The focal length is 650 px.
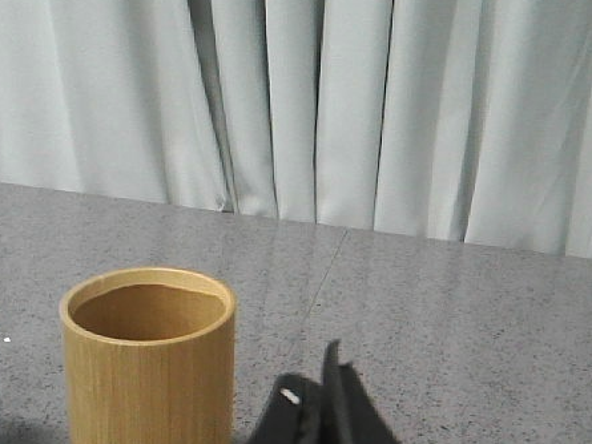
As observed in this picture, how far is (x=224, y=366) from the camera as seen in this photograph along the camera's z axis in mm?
311

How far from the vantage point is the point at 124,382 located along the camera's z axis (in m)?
0.29

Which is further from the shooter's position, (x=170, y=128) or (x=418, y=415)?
(x=170, y=128)

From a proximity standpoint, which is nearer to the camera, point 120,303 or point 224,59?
point 120,303

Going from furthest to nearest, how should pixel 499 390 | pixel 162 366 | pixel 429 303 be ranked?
pixel 429 303 → pixel 499 390 → pixel 162 366

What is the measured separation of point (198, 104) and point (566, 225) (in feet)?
1.47

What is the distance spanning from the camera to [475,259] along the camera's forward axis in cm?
72.3

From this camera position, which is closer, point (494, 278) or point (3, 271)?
point (3, 271)

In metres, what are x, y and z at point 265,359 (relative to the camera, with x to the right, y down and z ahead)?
(-0.024, 0.109, 0.514)

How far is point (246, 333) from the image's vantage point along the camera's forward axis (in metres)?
0.55

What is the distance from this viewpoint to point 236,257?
0.70 meters

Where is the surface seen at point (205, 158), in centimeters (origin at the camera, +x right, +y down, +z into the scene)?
(-11.1, -7.7, 80.5)

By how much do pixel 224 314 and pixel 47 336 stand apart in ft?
0.92

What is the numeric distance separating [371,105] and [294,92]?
0.09 meters

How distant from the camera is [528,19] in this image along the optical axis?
67.1 cm

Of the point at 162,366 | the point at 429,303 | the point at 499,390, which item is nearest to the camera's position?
the point at 162,366

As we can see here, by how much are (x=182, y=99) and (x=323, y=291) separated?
1.077 ft

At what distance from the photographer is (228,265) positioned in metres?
0.68

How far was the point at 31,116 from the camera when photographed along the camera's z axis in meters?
0.86

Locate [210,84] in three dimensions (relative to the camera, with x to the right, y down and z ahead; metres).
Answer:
(-0.099, -0.161, 0.775)

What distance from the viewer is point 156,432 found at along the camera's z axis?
0.29 metres

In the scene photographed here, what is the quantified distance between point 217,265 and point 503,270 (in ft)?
1.00

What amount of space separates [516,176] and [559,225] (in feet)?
0.26
